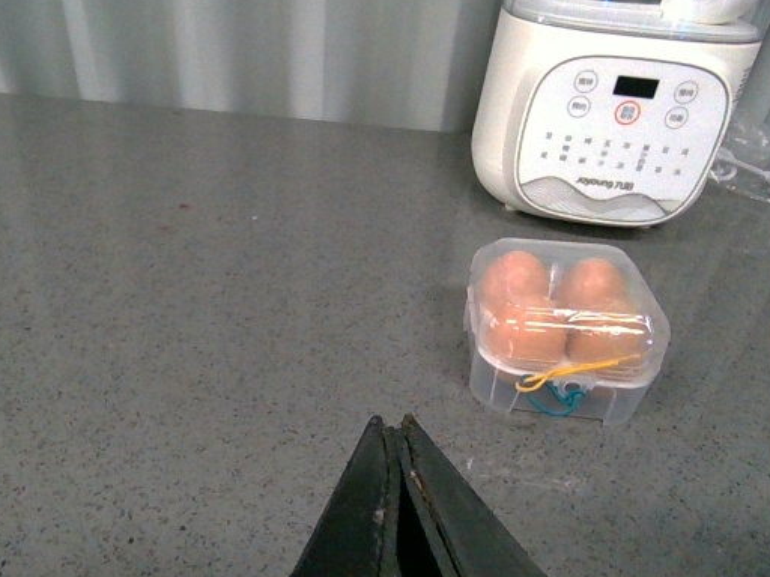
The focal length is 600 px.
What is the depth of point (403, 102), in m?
0.750
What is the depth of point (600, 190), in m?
0.506
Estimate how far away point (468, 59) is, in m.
0.711
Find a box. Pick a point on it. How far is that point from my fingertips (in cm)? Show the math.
Where the fingertips would meet: pixel (381, 439), depth ≈ 10.2 cm
Box: pixel (567, 329), depth ≈ 31.3 cm
Ahead = object depth - fingertip depth = 31.3 - 10.2 = 21.1 cm
Right of the fingertips ≈ 11.6 cm
Down from the fingertips ≈ -1.2 cm
Distance = √(ahead² + right² + down²) = √(21.1² + 11.6² + (-1.2)²) = 24.1 cm
